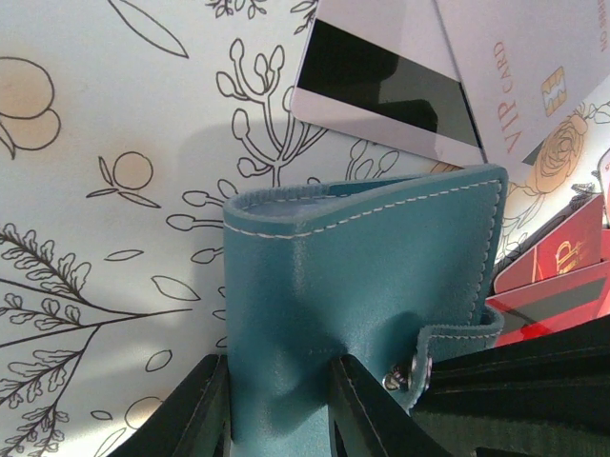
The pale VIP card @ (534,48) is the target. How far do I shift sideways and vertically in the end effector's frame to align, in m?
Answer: Shift 0.064 m to the right and 0.069 m up.
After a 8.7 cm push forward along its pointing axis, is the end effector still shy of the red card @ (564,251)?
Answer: no
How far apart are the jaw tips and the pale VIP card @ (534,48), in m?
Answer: 0.103 m in a straight line.
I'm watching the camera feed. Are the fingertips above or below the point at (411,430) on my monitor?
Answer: In the picture, the fingertips are above the point at (411,430).
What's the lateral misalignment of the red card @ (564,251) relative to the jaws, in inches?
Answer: 4.0 in to the right, more or less.
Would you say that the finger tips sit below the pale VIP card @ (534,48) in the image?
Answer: Yes.
